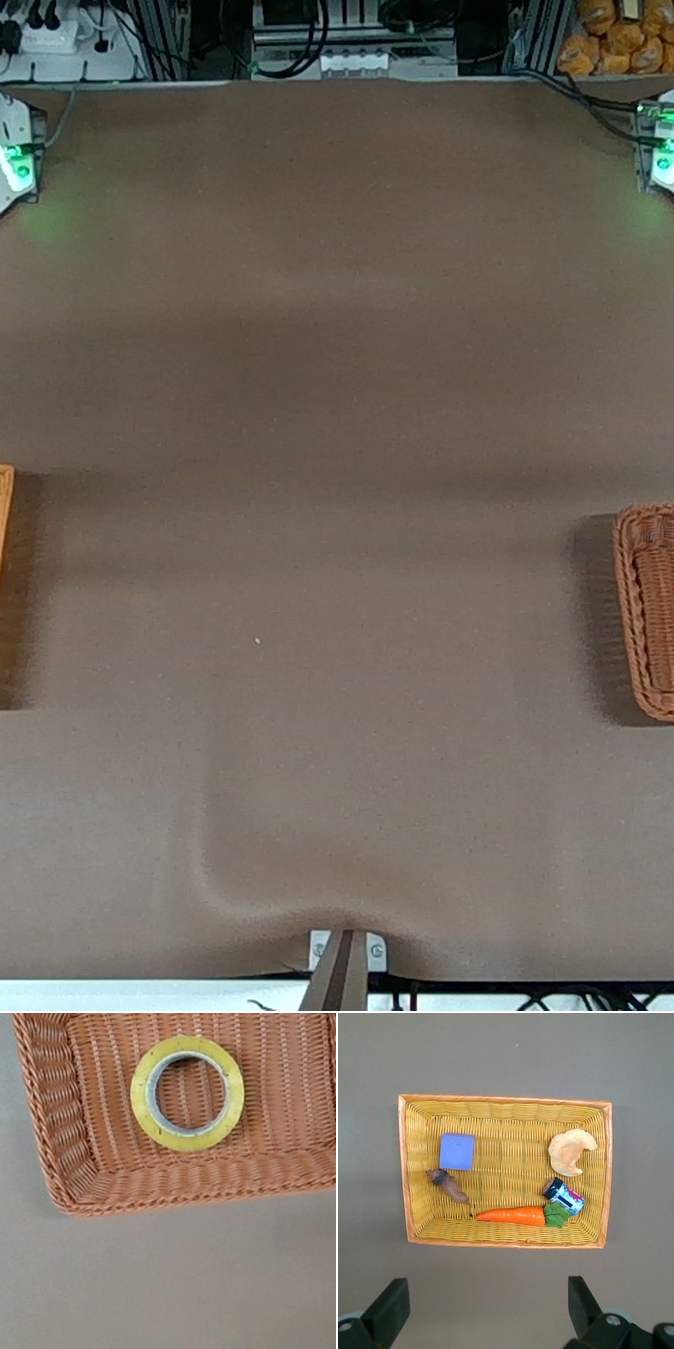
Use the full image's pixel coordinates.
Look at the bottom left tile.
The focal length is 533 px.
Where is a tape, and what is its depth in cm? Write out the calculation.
Position in the image: (187, 1093)
Edge pixels: (187, 1037), (187, 1150)
Apparent size = 1150 - 1037 = 113 px
True size ≈ 11.2 cm
Depth = focal length · true size / apparent size = 533 · 11.2 / 113 = 52.8 cm
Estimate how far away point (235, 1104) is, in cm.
53.2
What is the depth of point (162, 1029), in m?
0.57
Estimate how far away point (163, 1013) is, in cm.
56.4
